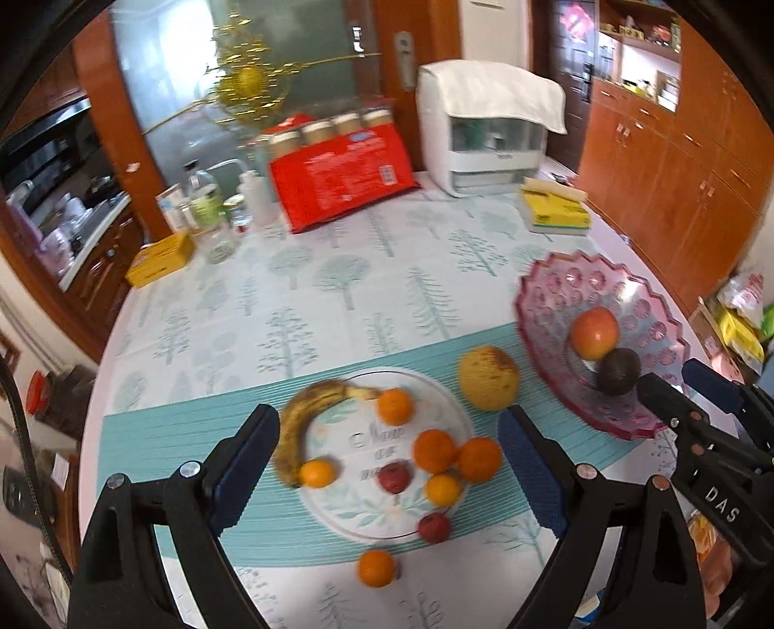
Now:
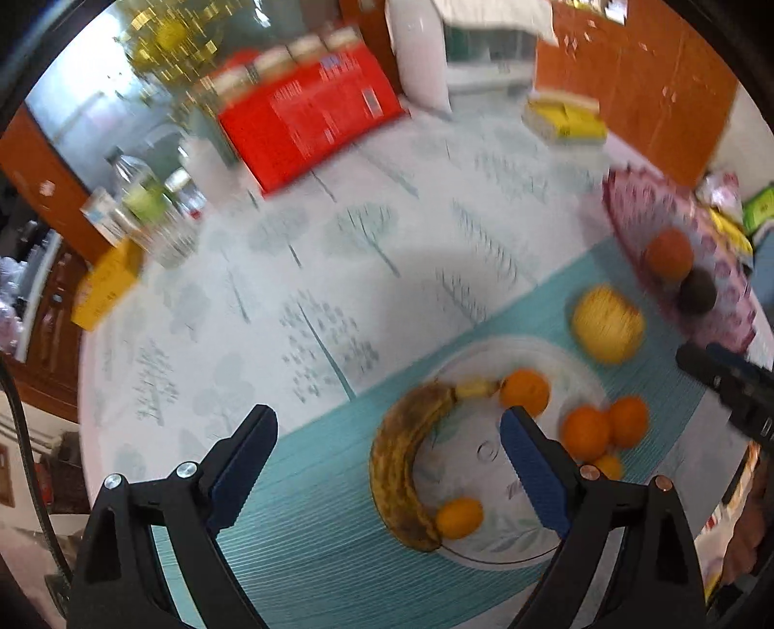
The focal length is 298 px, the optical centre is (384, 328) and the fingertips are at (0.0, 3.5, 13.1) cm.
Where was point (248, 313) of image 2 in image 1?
[249, 311]
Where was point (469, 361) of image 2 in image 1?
[371, 375]
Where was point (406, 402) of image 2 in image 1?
[313, 385]
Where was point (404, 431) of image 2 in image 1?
[303, 401]
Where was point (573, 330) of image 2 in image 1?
[459, 375]
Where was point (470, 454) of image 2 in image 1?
[345, 437]
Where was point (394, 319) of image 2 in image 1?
[335, 337]
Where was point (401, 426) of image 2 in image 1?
[303, 397]
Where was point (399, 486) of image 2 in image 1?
[287, 433]
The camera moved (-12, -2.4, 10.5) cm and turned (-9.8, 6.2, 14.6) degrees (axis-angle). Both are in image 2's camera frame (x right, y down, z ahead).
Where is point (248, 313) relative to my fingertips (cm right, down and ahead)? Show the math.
In image 1: (249, 311)
Lens distortion: too large to triangulate
Depth ≈ 30.7 cm
Right of the camera ≈ -15.1 cm
Down from the camera ≈ -1.6 cm
Offset = (right, down, depth) - fingertips = (-15.1, -1.6, 30.7) - (0.0, 3.5, 13.1) = (-15.1, -5.1, 17.6) cm
If I closed now, would that point be between the fingertips? no
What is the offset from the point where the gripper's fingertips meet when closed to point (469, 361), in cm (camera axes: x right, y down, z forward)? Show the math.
In image 1: (371, 375)
Lens distortion: small
With the camera's turn undone = (371, 375) rotated by (9.8, -6.2, -14.6) degrees = (345, 330)
Disparity in x = 345 - 469 = -124 px
Pixels from centre = 345 - 384 = -39 px
Depth = (focal length × move right - pixels from centre × move ahead) / disparity = (298 × (-12) - (-39) × 10.5) / (-124) = (-3576 - (-409.5)) / (-124) = -3166.5 / (-124) = 25.5 cm
Right of the camera ≈ 7.5 cm
Down from the camera ≈ 2.9 cm
Offset = (right, down, depth) - fingertips = (7.5, 2.9, 25.5) - (0.0, 3.5, 13.1) = (7.5, -0.6, 12.4) cm
If I closed now, would that point be between the fingertips? no
